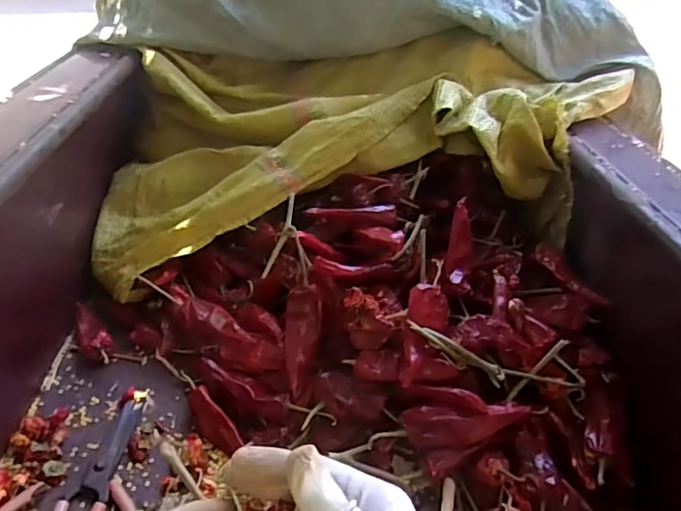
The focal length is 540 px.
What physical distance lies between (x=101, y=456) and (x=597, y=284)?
0.487 m

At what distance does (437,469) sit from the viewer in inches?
17.61

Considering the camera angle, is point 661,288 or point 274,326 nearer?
point 661,288

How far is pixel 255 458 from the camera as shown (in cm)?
29.6

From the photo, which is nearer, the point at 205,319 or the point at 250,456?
the point at 250,456

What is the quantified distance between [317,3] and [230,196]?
0.924ft

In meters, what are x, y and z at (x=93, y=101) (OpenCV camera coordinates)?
(-0.264, -0.164, 0.557)

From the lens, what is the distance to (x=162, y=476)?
1.481 ft

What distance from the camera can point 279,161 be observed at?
1.974 ft

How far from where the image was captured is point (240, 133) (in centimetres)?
64.2

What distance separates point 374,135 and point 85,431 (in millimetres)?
420

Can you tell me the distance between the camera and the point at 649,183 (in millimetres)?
498

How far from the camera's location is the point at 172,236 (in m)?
0.572

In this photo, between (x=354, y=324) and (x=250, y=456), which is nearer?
(x=250, y=456)

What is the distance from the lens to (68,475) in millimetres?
436

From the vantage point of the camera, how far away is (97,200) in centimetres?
63.8

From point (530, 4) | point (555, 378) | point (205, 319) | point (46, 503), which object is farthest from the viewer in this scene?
point (530, 4)

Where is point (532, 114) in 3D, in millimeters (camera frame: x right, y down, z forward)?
(195, -144, 560)

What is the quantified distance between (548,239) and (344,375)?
0.898 feet

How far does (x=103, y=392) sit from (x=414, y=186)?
1.273 ft

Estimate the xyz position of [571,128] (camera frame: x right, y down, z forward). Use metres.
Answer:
(0.251, -0.139, 0.602)

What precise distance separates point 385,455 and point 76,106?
0.450 m

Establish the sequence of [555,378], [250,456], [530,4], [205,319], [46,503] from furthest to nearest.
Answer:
1. [530,4]
2. [205,319]
3. [555,378]
4. [46,503]
5. [250,456]
